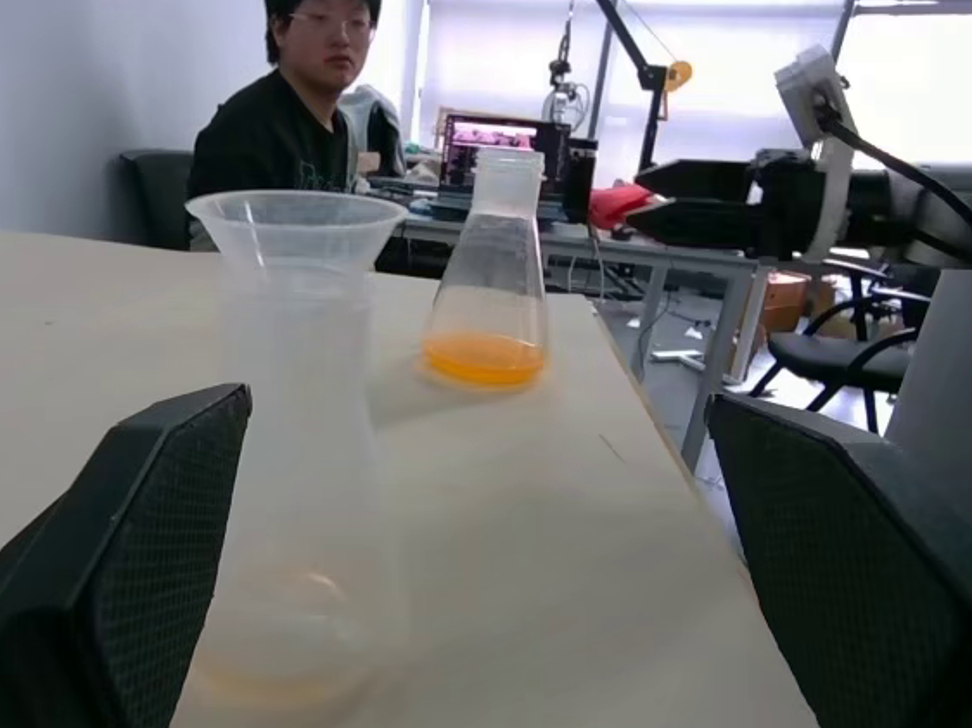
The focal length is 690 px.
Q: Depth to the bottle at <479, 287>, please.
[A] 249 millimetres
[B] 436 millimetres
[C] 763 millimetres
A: [B]
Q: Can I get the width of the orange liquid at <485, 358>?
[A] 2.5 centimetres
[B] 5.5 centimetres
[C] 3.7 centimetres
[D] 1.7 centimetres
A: [C]
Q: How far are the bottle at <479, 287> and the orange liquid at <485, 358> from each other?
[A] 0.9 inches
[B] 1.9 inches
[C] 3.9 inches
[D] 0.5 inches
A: [B]
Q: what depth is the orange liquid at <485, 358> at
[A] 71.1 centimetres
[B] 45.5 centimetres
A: [B]
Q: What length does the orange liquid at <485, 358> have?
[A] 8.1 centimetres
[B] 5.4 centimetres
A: [A]
